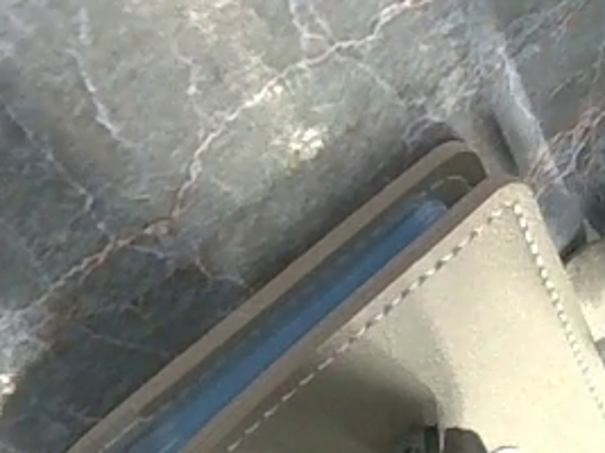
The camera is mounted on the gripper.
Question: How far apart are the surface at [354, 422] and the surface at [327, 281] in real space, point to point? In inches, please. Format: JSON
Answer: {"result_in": 0.8}

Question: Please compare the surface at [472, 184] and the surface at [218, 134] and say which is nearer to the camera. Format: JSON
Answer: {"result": "surface at [218, 134]"}

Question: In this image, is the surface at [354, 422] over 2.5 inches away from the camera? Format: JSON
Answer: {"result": true}

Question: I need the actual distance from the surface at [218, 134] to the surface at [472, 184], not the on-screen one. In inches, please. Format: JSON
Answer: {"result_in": 1.6}

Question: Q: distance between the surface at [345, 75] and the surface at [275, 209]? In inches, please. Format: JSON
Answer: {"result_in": 0.8}

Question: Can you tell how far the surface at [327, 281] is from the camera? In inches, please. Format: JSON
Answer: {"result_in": 5.3}

